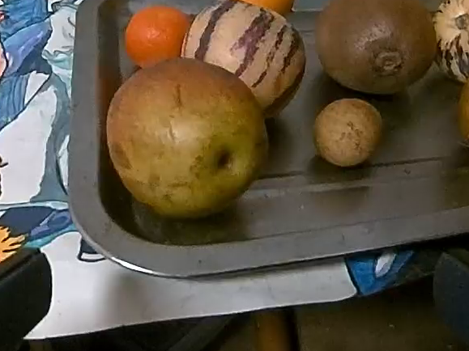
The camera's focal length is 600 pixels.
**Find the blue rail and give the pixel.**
I don't see the blue rail anywhere in the frame.

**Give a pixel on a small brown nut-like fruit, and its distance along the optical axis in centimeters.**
x=347, y=132, 22.8 centimeters

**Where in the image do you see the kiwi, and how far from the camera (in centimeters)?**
x=375, y=36, 25.5 centimeters

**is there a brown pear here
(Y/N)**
Y

